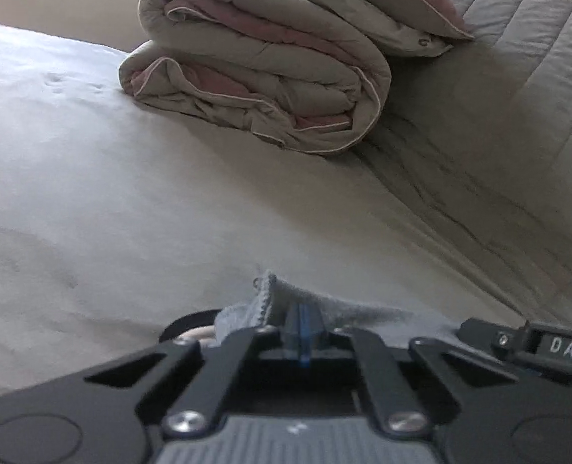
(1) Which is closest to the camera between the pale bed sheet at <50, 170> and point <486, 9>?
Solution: The pale bed sheet at <50, 170> is in front.
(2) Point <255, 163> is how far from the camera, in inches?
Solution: Close to 19 inches.
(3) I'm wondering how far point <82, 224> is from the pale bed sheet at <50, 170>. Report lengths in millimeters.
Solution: They're about 84 millimeters apart.
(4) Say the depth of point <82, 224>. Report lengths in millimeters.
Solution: Approximately 235 millimeters.
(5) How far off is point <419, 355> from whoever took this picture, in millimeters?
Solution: Somewhere near 84 millimeters.
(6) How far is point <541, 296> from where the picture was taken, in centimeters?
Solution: 41 centimeters from the camera.
